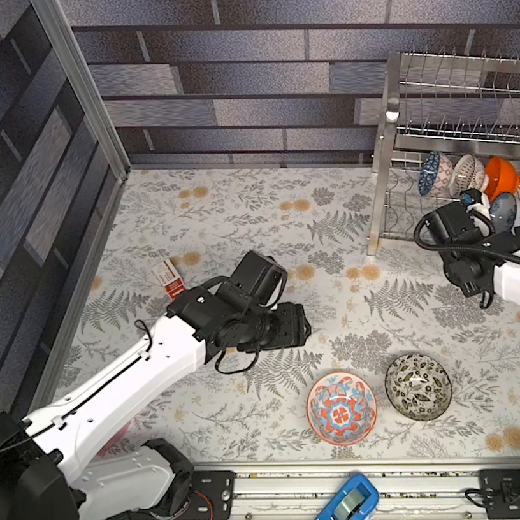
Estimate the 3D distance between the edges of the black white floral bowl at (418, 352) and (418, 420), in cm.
11.7
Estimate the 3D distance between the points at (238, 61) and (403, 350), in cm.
71.5
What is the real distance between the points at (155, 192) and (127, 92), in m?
0.25
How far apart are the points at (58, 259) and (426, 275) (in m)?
0.80
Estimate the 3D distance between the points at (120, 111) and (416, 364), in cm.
89.5
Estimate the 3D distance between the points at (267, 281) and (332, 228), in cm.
49.1
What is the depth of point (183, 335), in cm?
52.9
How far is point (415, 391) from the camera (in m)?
0.86
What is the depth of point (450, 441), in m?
0.81
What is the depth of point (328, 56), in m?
1.03
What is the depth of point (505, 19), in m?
0.97
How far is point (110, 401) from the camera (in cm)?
45.1
